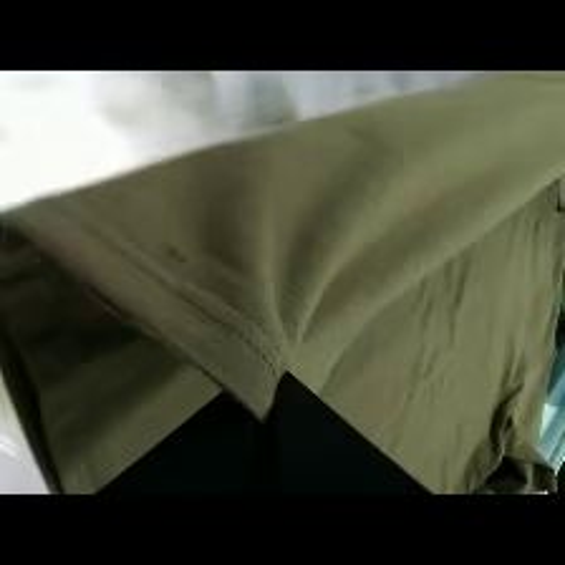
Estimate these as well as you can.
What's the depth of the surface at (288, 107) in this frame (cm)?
34.7
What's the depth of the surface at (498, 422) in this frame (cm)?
59.3
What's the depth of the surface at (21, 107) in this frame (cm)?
23.4
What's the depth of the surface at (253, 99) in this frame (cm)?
32.6
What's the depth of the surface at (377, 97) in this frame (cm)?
41.4
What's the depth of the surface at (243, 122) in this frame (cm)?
32.2
